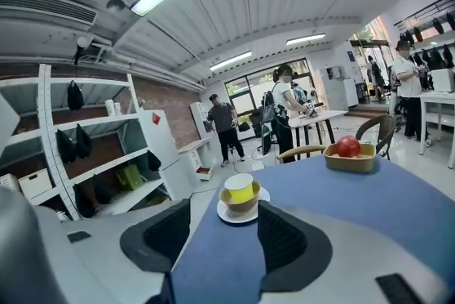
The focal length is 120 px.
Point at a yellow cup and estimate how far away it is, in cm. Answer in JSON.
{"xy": [239, 185], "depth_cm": 32.3}
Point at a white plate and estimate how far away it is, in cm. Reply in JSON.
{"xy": [224, 214], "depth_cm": 31.6}
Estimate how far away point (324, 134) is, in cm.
258.4
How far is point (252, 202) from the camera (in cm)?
29.3
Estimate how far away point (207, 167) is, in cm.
308.2
